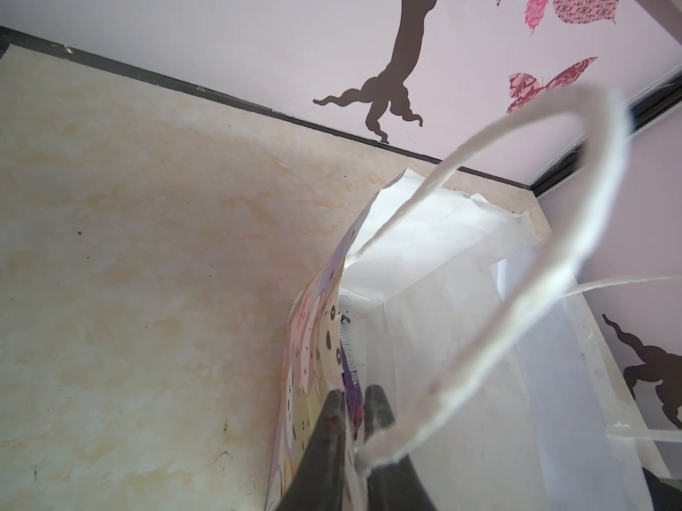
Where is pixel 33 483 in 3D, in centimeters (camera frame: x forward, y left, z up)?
(24.3, 24.6, -17.1)

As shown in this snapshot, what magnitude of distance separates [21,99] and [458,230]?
0.54m

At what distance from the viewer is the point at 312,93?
545 millimetres

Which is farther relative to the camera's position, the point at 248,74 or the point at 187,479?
the point at 248,74

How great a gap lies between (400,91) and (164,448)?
0.63 m

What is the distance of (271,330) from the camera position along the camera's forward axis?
1.195ft

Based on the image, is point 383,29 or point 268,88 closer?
point 383,29

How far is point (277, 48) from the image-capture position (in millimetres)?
471

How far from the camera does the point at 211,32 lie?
43.9cm

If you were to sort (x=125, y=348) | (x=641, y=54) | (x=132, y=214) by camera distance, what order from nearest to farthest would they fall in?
(x=125, y=348)
(x=132, y=214)
(x=641, y=54)

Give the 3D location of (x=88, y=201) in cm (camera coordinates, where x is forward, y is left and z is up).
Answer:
(34.6, 29.8, 6.0)

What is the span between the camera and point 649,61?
0.58 metres

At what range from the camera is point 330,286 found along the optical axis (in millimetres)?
132

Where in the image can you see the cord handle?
[559, 248]

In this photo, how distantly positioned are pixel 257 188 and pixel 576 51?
66.9cm

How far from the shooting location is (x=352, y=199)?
519 millimetres

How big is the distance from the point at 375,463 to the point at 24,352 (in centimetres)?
36.2

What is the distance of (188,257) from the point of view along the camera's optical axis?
1.191ft
